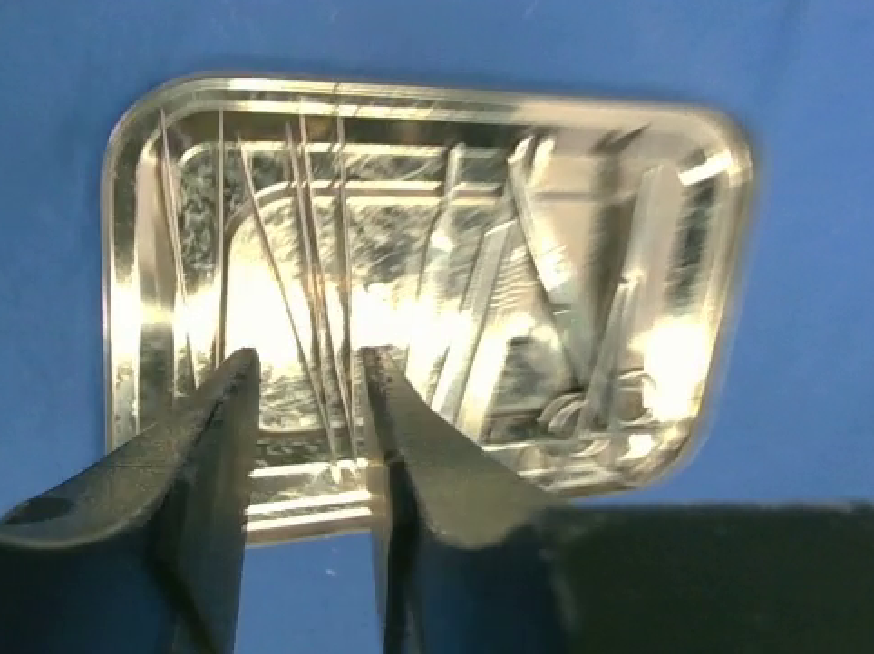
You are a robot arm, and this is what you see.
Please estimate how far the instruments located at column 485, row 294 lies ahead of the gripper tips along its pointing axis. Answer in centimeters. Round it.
8 cm
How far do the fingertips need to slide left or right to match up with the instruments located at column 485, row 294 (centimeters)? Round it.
right 6 cm
